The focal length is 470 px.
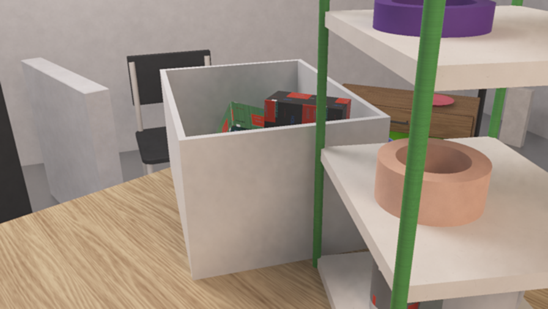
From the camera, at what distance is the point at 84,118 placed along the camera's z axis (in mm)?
2007

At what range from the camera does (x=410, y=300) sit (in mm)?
387

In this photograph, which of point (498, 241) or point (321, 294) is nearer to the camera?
point (498, 241)

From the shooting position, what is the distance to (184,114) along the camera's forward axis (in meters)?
0.998

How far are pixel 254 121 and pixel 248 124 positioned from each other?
0.018 m

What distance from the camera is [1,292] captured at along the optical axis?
2.211ft

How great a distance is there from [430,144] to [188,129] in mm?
605

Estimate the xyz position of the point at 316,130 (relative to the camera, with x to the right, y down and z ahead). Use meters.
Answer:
(0.057, -0.031, 0.632)

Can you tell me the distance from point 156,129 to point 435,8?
234.2 centimetres

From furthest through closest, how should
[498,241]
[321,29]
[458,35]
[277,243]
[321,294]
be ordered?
[277,243] > [321,294] > [321,29] > [498,241] > [458,35]

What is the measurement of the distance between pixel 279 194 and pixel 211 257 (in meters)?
0.135

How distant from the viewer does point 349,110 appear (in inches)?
29.32

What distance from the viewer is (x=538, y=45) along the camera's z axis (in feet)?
1.206

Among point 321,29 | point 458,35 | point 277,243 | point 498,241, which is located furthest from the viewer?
point 277,243

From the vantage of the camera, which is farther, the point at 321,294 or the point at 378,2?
the point at 321,294

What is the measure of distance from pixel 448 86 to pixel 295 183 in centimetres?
38.2

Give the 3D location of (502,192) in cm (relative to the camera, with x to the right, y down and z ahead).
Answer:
(25.1, 4.1, 52.2)

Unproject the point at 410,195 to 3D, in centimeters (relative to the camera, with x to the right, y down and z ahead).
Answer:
(9.8, 2.9, 34.0)

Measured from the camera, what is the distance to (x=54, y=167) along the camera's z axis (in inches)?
102.23

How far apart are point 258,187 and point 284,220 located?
0.233 ft

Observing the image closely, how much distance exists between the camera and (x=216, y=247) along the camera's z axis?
0.684 meters

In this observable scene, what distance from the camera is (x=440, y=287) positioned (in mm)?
386

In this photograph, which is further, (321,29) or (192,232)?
(192,232)
